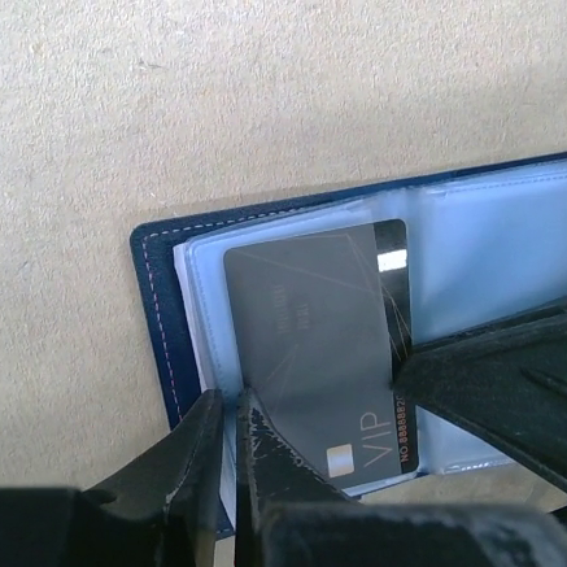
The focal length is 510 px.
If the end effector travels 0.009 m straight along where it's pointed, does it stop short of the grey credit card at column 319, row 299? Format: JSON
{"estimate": true}
